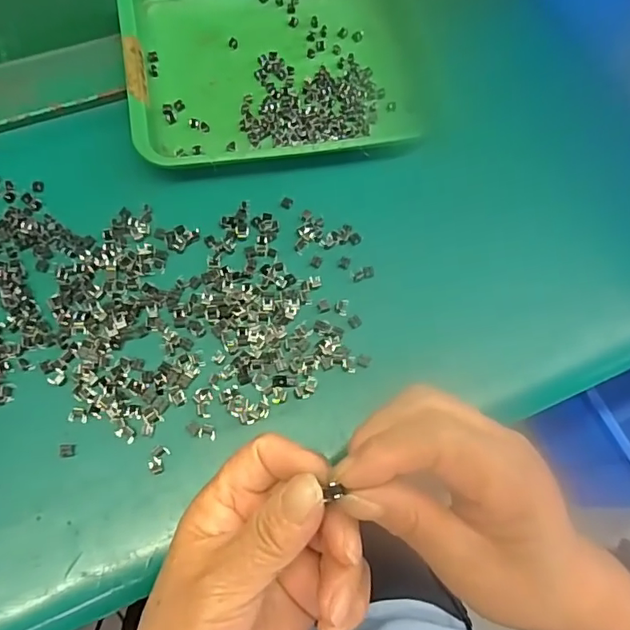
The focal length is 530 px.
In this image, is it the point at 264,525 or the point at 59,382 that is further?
the point at 59,382

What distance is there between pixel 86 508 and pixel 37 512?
0.94 inches

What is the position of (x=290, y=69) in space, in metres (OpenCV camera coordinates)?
(-0.018, -0.175, 0.374)

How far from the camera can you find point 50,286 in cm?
30.1

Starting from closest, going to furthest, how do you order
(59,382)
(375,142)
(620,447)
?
(59,382), (375,142), (620,447)

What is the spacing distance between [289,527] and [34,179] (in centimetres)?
27.3

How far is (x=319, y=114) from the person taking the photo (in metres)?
0.37

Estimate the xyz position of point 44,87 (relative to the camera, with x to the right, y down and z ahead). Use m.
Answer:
(-0.185, -0.156, 0.346)

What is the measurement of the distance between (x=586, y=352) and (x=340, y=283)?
0.498 ft

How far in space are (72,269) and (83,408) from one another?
0.279ft

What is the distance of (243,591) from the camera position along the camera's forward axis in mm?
202

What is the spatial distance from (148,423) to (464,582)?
16.9 cm

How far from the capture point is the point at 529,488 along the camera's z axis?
0.20 m

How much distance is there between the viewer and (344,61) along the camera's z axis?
1.268 feet

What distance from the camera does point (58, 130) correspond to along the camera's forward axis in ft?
1.13

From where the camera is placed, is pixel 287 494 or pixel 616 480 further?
pixel 616 480

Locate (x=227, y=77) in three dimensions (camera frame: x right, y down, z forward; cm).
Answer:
(-6.3, -16.9, 37.0)

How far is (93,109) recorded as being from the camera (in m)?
0.35

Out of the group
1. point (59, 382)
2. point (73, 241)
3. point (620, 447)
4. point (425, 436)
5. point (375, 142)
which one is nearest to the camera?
point (425, 436)

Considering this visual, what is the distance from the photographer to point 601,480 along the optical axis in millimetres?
922

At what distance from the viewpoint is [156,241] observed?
321 mm

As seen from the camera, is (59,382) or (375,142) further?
(375,142)

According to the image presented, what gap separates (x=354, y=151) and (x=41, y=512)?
28.0 centimetres
